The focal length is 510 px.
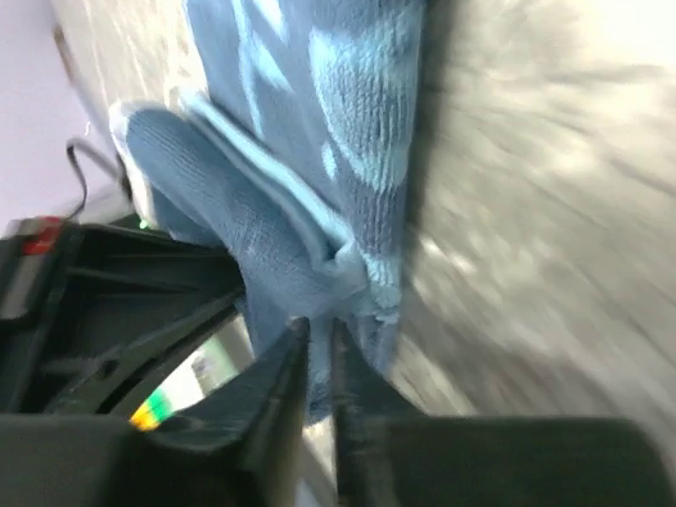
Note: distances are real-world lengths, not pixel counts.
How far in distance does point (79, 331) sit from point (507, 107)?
0.170 metres

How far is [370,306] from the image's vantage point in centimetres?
15.6

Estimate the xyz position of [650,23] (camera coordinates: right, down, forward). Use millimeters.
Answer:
(40, -29, 65)

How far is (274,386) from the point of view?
4.02 inches

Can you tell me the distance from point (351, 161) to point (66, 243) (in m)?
0.137

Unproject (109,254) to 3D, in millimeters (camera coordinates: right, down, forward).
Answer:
(-96, 1, 211)

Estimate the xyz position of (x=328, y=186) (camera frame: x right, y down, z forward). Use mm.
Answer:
(-3, -20, 151)

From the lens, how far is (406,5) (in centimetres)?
9.2

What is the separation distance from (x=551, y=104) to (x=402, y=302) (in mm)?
86

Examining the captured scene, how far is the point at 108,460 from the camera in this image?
0.040 m

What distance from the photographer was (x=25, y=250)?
0.189m

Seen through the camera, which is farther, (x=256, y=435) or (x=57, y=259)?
(x=57, y=259)

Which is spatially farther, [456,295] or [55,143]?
[55,143]

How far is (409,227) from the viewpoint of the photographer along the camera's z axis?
13.5 centimetres

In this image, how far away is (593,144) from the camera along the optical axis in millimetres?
79

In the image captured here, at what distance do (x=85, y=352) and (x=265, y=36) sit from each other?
0.418ft

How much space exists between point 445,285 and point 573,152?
0.057 metres

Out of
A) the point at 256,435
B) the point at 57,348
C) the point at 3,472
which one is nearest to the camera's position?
the point at 3,472

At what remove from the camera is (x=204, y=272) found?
0.699 ft

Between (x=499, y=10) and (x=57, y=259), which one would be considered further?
(x=57, y=259)

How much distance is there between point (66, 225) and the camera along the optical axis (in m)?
0.201

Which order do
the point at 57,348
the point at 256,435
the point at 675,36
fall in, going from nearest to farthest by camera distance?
the point at 675,36 → the point at 256,435 → the point at 57,348

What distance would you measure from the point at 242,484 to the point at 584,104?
79mm
